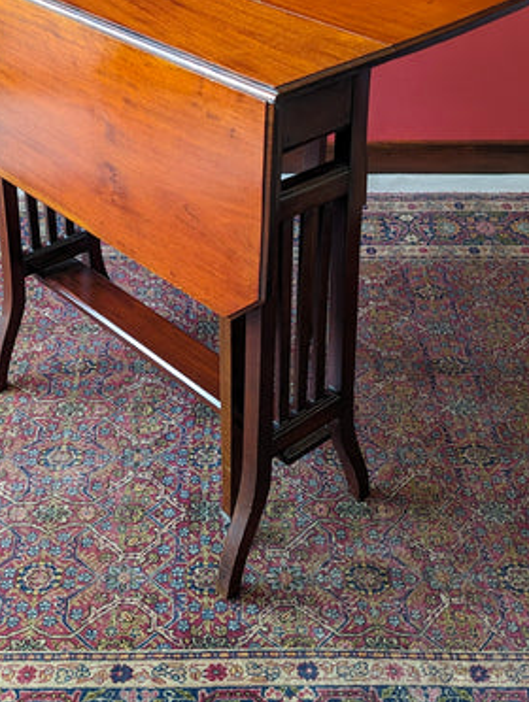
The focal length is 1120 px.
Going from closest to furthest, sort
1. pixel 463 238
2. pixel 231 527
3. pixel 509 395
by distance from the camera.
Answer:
pixel 231 527
pixel 509 395
pixel 463 238

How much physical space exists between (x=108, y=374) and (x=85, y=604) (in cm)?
61

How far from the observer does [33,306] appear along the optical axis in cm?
253

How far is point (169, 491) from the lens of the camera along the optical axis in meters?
2.04

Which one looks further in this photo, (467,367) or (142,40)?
(467,367)

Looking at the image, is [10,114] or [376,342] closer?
[10,114]

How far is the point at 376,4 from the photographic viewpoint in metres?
1.54

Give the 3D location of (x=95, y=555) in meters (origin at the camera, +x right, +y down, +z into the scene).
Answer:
(-0.28, 0.34, 1.91)

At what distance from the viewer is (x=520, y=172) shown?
311cm

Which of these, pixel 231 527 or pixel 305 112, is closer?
pixel 305 112

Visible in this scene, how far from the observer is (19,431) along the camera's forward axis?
217 cm

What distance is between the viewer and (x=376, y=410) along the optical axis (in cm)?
225

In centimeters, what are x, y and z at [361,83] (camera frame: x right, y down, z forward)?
(13, -36, 150)

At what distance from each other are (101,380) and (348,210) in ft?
2.81

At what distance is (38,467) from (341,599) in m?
0.61

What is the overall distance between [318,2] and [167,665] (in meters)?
1.00

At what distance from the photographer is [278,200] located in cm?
146

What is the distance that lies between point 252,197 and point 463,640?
79 cm

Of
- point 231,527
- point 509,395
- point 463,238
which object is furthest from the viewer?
point 463,238

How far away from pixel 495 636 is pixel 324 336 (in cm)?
52

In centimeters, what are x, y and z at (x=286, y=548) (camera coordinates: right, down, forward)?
(3, 33, 194)

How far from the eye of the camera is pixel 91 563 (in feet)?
6.22

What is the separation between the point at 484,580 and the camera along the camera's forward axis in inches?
74.4
